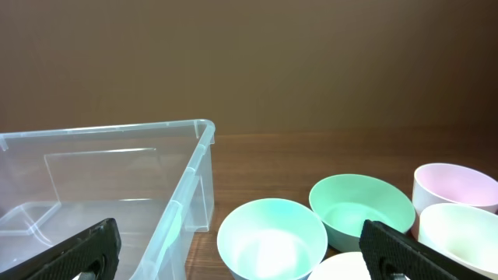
If this image is rotated 90 degrees counterclockwise, would the pink cup end up below or above the gripper?
above
When listing objects in order starting from the image's right edge, does the pink cup come before or after the gripper?
before
